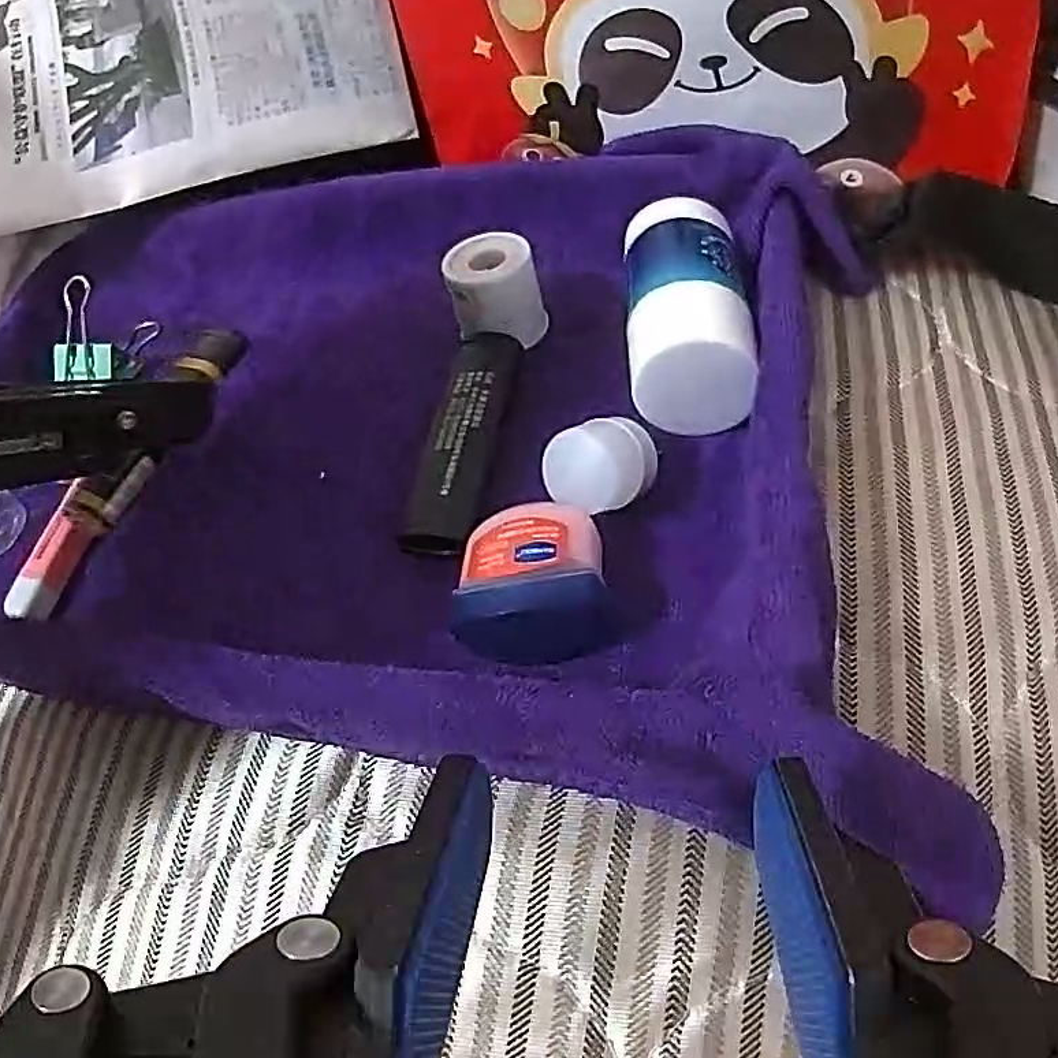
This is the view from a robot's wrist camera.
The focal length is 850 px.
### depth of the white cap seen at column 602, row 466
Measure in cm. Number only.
20.5

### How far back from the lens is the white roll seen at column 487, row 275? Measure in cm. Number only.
24.4

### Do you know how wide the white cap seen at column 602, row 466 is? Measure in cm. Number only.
3.0

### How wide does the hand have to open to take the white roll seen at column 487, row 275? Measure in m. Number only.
0.026

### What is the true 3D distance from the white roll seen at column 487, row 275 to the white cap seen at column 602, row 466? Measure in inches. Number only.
3.3

